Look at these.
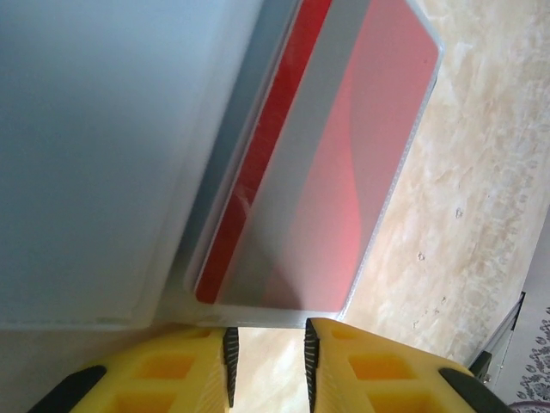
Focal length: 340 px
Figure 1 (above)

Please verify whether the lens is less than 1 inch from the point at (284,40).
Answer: no
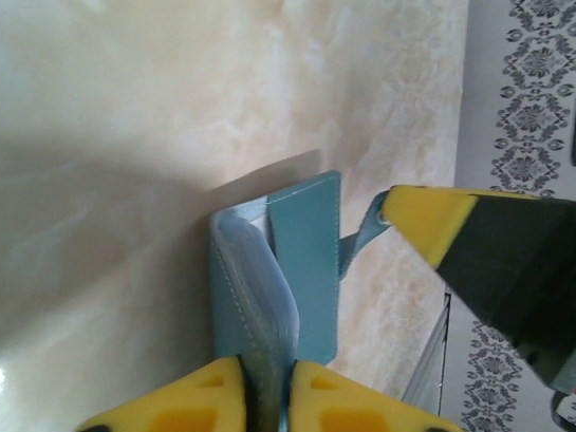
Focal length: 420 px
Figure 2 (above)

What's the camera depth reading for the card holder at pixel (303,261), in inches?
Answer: 7.2 inches
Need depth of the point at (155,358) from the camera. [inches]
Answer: 5.1 inches
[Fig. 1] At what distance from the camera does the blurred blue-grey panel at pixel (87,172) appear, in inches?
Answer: 2.4 inches
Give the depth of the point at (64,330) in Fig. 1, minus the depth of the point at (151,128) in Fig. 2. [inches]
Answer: -2.0 inches
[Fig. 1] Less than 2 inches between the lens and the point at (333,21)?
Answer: no
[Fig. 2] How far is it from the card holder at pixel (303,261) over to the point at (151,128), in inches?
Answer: 3.6 inches
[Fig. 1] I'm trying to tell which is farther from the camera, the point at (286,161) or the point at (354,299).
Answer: the point at (354,299)
